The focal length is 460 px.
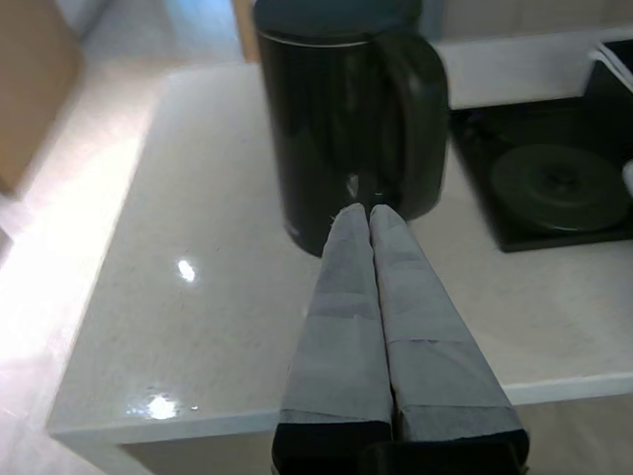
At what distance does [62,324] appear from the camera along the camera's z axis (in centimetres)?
166.7

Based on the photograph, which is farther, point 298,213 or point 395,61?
point 298,213

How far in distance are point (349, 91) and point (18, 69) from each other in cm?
264.7

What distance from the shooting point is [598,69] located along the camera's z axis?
53.6 centimetres

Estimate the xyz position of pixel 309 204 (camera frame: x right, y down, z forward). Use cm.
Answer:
(-0.6, -3.0, 42.0)

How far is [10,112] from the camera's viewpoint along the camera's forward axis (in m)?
2.240

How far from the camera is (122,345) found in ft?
1.394

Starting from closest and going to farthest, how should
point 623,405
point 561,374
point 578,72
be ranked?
point 561,374 < point 578,72 < point 623,405

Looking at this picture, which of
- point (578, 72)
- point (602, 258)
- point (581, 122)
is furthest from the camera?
point (578, 72)

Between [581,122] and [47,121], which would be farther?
[47,121]

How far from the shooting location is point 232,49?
123.47 inches

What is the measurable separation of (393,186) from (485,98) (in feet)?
1.219

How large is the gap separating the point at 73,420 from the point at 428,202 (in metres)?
0.342

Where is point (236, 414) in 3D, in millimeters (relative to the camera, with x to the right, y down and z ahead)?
(-64, 142, 370)

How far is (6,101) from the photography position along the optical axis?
2.224 metres

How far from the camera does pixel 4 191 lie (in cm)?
219.6

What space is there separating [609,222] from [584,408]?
0.894 m

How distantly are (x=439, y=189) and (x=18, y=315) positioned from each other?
183.5cm

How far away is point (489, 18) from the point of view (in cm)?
195.7

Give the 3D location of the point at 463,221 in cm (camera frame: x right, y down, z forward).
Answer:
(15.8, -1.7, 48.9)

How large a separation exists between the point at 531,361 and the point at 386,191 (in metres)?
0.185

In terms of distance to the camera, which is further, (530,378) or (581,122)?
(581,122)

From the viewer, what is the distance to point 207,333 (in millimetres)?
422
